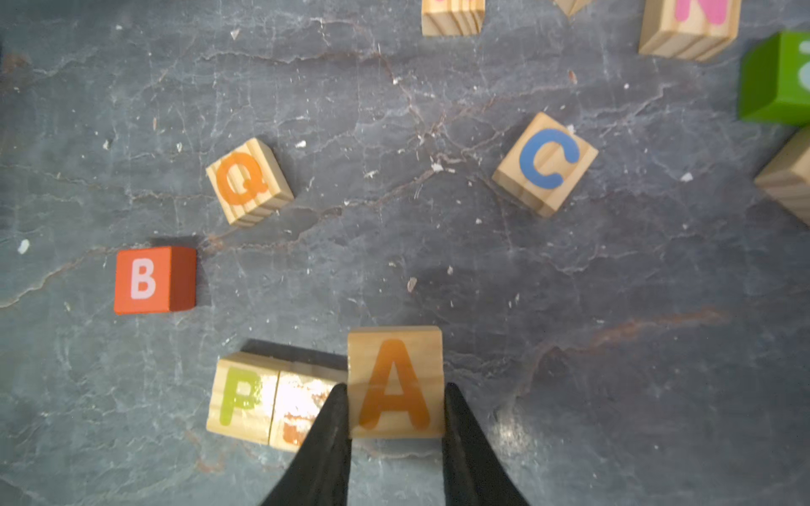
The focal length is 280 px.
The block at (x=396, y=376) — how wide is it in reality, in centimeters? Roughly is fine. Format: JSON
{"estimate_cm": 3}

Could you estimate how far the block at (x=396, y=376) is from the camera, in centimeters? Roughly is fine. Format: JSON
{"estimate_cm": 9}

